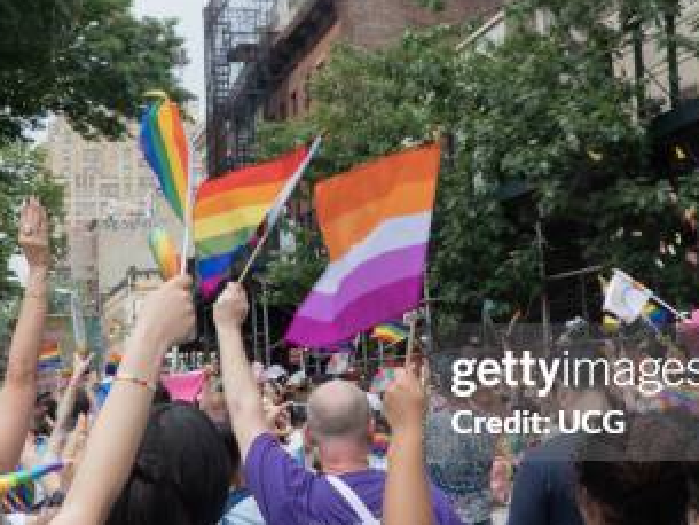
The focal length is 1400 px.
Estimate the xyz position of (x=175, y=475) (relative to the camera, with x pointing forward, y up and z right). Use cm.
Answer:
(305, -46, -38)

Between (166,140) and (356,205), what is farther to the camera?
(356,205)

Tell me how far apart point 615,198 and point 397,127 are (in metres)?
8.12

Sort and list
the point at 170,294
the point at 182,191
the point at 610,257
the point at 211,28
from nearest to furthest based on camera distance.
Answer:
the point at 170,294 < the point at 182,191 < the point at 610,257 < the point at 211,28

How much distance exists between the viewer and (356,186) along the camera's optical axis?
4598mm

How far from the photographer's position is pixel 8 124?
2514 centimetres

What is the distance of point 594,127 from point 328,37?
2737 centimetres

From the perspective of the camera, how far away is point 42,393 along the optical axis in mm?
20931

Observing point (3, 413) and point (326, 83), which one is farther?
point (326, 83)

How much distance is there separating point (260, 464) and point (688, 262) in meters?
13.0

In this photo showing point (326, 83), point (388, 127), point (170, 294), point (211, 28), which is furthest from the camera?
point (211, 28)

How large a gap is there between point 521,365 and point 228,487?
974mm

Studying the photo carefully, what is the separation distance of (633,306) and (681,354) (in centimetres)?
350

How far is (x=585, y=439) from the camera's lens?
10.0 feet

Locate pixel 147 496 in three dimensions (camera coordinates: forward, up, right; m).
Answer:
(3.02, -0.51, -0.44)

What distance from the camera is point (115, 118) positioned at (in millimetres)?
24493

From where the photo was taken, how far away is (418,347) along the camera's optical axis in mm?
4592

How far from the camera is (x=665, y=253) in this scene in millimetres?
16524

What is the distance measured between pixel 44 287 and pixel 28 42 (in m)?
18.9

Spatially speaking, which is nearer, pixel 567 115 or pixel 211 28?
pixel 567 115

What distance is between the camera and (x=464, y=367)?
3.78m

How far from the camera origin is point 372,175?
4.55 meters

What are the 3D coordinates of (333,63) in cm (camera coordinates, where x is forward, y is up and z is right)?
(2881, 412, -33)
